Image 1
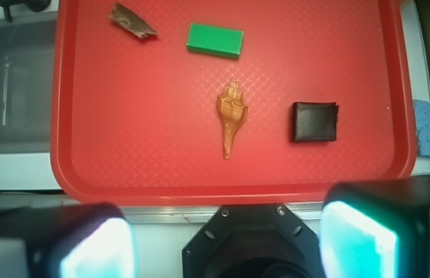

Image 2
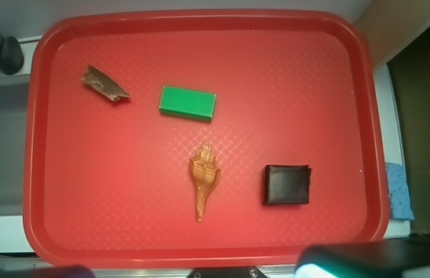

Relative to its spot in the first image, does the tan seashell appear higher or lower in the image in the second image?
lower
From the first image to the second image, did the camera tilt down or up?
up
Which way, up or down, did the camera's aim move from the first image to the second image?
up
